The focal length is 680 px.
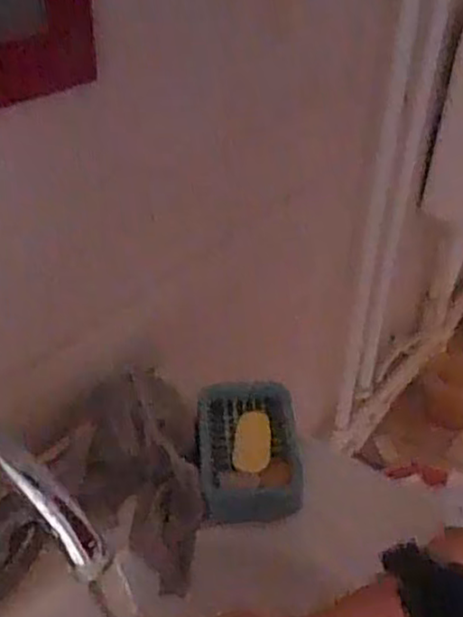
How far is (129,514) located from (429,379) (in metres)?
1.109

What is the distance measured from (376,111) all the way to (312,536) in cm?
67.4

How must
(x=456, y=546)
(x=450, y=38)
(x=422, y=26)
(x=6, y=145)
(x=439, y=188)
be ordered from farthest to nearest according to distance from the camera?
(x=439, y=188), (x=450, y=38), (x=422, y=26), (x=6, y=145), (x=456, y=546)

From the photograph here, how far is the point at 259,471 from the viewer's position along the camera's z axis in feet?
1.850

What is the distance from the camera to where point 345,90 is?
876mm

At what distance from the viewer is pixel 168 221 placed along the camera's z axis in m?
0.842

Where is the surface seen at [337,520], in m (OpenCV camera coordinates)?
(0.088, 0.175, 0.554)

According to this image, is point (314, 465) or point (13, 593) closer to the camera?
point (13, 593)

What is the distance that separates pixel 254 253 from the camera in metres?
1.017

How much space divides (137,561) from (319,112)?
58.9 centimetres

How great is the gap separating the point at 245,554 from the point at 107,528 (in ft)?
0.370

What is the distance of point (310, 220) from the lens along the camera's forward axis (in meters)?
1.062

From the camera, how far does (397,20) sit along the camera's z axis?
2.821 feet

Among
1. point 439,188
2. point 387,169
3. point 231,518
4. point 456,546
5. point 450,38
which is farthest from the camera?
point 439,188

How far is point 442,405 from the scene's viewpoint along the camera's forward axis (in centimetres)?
148.9

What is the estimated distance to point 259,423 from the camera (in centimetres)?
59.7

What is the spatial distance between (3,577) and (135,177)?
1.337 feet

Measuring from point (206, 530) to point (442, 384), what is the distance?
1.087 metres

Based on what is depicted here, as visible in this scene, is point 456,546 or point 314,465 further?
point 314,465

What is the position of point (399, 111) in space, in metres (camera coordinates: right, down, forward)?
(0.260, -0.305, 1.041)

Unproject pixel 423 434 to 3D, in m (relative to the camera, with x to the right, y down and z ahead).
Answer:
(0.418, 0.275, 1.453)

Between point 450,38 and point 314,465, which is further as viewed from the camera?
point 450,38

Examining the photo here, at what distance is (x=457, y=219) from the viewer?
1.419 metres
